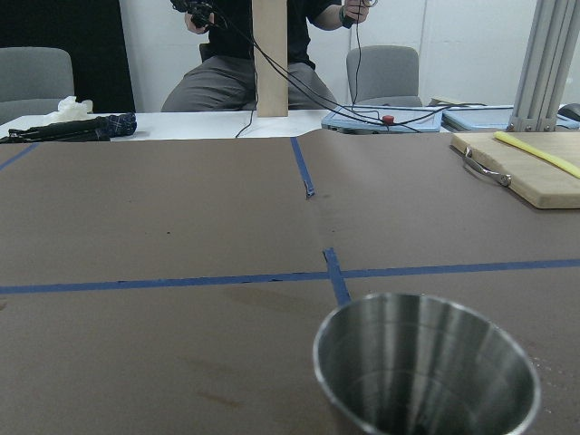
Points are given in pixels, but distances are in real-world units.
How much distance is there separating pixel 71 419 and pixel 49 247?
0.668ft

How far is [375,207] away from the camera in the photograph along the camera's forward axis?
446 mm

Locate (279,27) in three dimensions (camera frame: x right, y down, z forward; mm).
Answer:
(-30, -535, 1171)

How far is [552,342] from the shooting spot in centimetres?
26.4

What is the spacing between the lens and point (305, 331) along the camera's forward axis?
27.4 cm

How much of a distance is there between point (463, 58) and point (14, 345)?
2778 millimetres

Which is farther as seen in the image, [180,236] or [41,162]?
[41,162]

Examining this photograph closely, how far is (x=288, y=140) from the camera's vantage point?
67.4cm

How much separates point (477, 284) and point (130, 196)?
0.365m

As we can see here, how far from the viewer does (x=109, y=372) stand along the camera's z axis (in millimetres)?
245

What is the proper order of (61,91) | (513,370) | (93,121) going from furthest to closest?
(61,91)
(93,121)
(513,370)

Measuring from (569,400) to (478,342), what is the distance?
169mm

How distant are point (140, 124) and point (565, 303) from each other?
1136 millimetres

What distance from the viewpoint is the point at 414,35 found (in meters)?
2.439

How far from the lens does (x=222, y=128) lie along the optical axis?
1.157m

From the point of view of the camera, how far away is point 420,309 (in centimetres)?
11.5

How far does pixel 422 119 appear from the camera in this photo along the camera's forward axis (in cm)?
109.7

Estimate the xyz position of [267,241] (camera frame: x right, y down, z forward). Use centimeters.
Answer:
(-2.1, 2.0, 38.2)

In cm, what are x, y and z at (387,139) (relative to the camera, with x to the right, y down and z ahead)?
(15.5, -12.9, 67.4)

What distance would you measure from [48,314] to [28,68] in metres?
2.247

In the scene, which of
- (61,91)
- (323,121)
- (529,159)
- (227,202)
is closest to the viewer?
(227,202)

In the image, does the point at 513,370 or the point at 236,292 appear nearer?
the point at 513,370

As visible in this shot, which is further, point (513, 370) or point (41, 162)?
point (41, 162)
